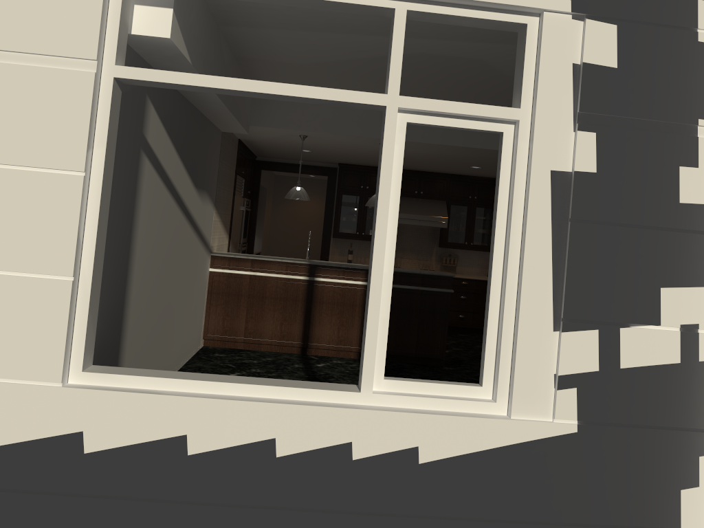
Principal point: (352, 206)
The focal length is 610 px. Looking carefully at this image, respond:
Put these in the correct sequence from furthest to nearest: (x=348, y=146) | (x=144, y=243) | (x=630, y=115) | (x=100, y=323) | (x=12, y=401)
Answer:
(x=348, y=146) → (x=144, y=243) → (x=100, y=323) → (x=630, y=115) → (x=12, y=401)

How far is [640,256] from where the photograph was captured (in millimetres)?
3283

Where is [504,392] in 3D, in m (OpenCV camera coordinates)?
(0.82, 1.00, 3.27)

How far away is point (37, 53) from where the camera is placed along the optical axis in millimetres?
3097

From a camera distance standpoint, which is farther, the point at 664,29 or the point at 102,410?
the point at 664,29

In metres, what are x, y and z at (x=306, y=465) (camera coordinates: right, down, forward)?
(-0.23, 1.33, 3.11)

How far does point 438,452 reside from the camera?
10.4ft

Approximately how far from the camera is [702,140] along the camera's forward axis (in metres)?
3.34

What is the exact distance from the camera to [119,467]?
305 centimetres

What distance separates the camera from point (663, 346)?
3281 mm

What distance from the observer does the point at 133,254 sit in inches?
163

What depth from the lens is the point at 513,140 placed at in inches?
133

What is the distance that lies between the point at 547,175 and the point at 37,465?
301 cm

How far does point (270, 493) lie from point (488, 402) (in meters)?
1.23

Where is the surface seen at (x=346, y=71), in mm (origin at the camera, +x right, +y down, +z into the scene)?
(-55, -1287, 5764)

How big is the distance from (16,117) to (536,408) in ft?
10.1

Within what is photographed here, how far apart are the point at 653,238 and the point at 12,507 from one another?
359cm

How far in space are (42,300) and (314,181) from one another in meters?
11.0

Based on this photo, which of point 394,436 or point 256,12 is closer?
point 394,436

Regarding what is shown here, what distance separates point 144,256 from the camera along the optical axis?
4.37 m

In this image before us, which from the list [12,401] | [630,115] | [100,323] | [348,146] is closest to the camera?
[12,401]

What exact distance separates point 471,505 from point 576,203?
168 cm
